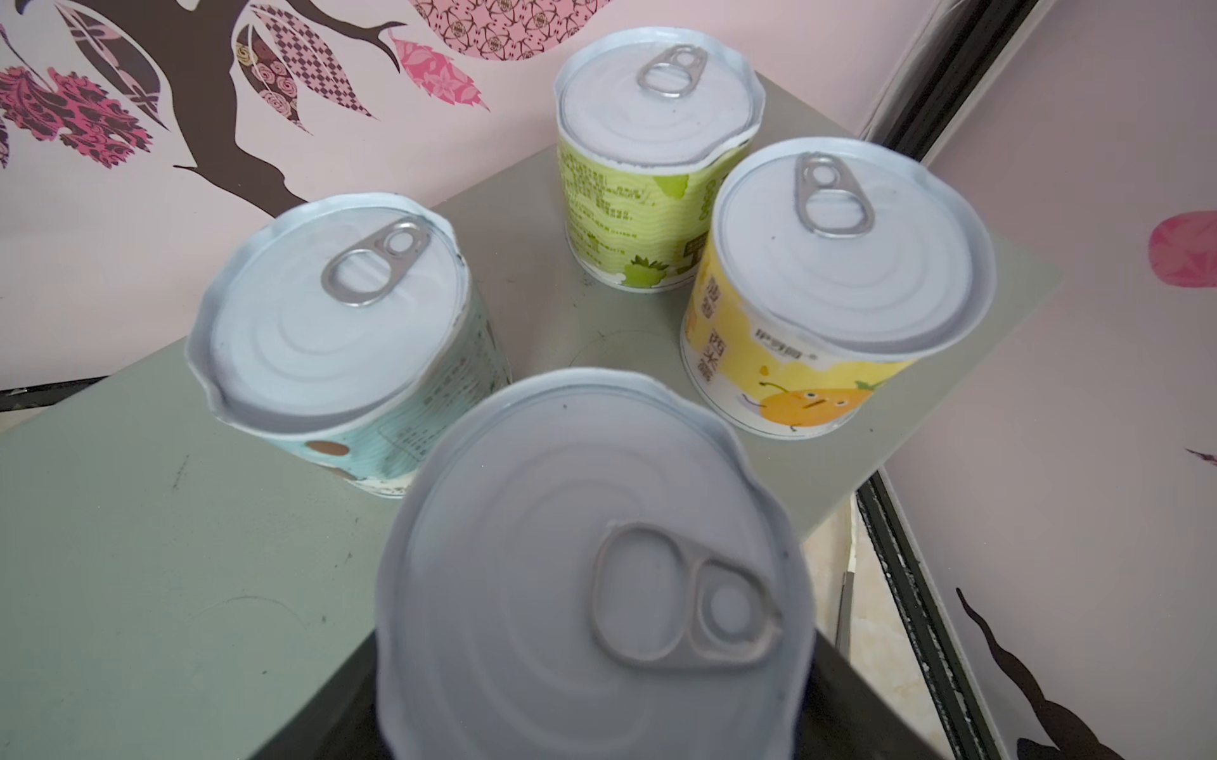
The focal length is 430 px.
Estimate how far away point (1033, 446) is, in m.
0.357
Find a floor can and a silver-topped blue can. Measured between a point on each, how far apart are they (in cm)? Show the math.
Floor can: pixel (847, 275), depth ≈ 11.6 cm
Silver-topped blue can: pixel (344, 352), depth ≈ 11.1 cm
Gap in the image plane ≈ 13.5 cm
Depth gap = 11.6 - 11.1 = 0.5 cm
Total distance = √(gap in the image plane² + depth gap²) = √(13.5² + 0.5²) = 13.5 cm
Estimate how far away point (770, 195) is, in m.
0.129
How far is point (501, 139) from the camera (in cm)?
40.6
